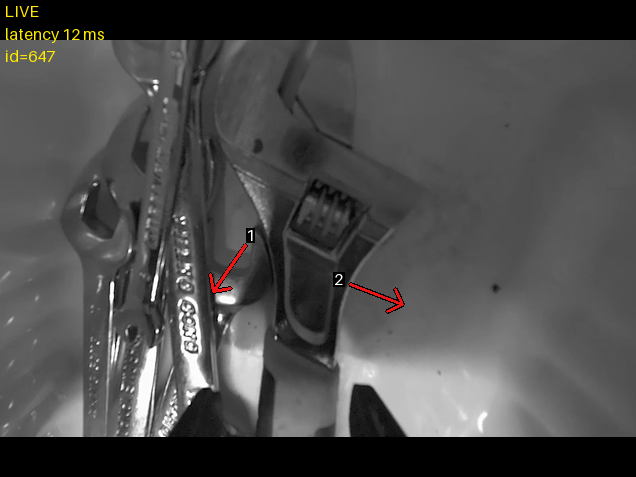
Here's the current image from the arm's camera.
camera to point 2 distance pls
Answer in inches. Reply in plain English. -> It's roughly 4.4 inches from the lens.
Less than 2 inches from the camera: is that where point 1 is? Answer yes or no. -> No
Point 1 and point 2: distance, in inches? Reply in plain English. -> approx 2.3 inches
